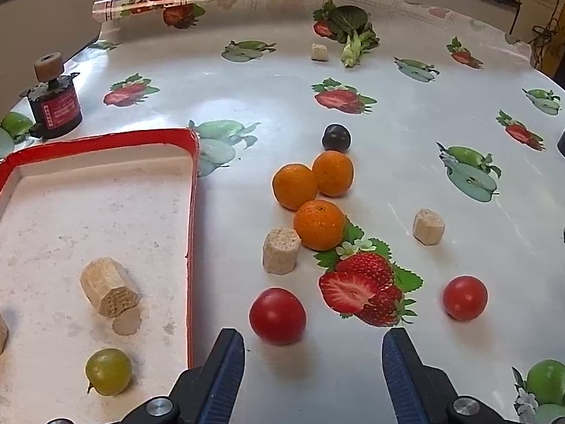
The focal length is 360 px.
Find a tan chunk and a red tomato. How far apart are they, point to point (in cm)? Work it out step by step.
Tan chunk: at (107, 284), depth: about 19.0 cm
Red tomato: at (276, 313), depth: about 19.7 cm
Gap in the image plane: about 10.3 cm
Depth gap = 19.7 - 19.0 = 0.7 cm
Distance = sqrt(gap in the image plane^2 + depth gap^2) = sqrt(10.3^2 + 0.7^2) = 10.3 cm
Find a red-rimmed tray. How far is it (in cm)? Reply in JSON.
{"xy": [61, 205], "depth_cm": 25.5}
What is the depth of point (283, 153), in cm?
32.6
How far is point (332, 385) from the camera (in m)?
0.20
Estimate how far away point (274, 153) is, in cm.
32.5
